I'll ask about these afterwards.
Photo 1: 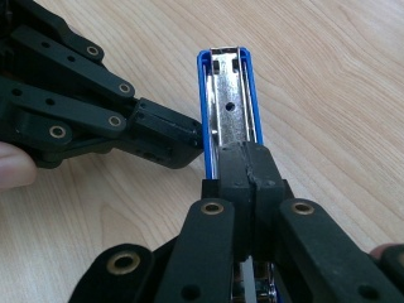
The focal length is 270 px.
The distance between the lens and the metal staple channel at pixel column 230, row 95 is 105 mm.
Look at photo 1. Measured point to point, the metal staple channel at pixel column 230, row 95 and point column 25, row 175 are 79 mm apart.
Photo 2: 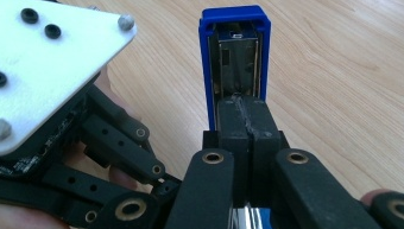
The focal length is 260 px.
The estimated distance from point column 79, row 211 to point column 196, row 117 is 133 mm.
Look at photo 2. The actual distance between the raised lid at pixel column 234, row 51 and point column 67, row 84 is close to 77 mm.
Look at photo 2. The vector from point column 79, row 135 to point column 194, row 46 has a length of 178 mm.
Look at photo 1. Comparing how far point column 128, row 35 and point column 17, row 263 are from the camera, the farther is point column 128, row 35.
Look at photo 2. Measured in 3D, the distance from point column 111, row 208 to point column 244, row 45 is 87 mm.
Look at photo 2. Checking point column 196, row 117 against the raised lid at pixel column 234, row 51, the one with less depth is the raised lid at pixel column 234, row 51.
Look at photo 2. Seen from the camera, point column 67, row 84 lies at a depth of 66 mm.
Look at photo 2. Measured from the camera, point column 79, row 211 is 101 mm away.
